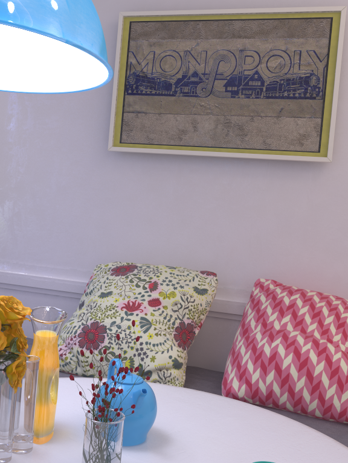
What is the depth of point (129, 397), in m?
1.109
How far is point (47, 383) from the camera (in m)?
1.116
